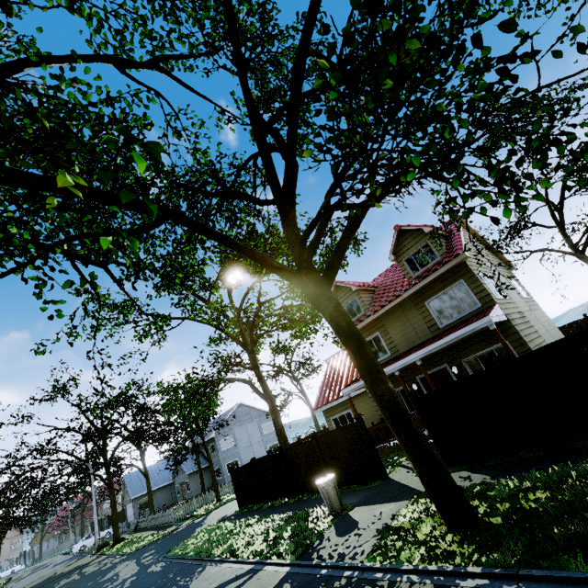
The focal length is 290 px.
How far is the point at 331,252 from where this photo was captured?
1217cm

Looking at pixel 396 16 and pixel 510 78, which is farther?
pixel 396 16

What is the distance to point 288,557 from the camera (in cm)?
764

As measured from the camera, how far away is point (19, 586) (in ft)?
92.5

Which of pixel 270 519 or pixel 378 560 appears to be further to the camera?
pixel 270 519

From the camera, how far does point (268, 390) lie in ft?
67.6

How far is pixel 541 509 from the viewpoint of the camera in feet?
15.8

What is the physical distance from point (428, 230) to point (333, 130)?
1127 centimetres

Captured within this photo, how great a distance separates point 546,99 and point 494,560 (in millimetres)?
13058

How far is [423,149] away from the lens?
4.11 meters

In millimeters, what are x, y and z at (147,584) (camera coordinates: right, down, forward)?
(-5261, 10439, 10555)

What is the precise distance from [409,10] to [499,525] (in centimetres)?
737

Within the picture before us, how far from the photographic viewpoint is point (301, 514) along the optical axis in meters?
10.2

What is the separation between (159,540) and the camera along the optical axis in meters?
19.4

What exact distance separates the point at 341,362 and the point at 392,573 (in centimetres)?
1665

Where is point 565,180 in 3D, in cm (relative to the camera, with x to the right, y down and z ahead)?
(383, -160, 414)

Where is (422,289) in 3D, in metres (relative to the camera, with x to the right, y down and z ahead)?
(6.24, -0.20, 14.32)

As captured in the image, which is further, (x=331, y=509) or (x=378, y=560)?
(x=331, y=509)

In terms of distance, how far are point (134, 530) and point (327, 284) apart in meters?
40.2

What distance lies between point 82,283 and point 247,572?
8.40m

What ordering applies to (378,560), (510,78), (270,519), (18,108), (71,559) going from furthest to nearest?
(71,559)
(270,519)
(18,108)
(378,560)
(510,78)

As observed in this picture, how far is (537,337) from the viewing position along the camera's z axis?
41.9 ft

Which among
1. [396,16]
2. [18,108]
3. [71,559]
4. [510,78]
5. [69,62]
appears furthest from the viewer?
[71,559]
